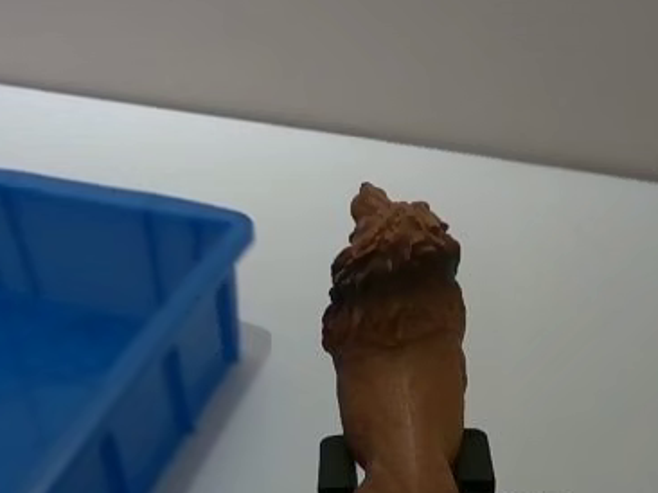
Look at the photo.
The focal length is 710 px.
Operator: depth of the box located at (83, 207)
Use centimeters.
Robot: Maybe 33.8 centimeters.
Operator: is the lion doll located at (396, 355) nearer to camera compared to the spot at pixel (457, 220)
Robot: yes
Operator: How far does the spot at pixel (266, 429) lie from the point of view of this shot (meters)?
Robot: Its depth is about 0.317 meters.
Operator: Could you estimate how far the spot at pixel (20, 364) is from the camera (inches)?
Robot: Its depth is about 13.5 inches.
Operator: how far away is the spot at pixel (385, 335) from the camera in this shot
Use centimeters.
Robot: Depth: 15.9 centimeters.
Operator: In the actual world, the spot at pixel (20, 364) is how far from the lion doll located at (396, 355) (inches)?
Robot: Around 9.7 inches.
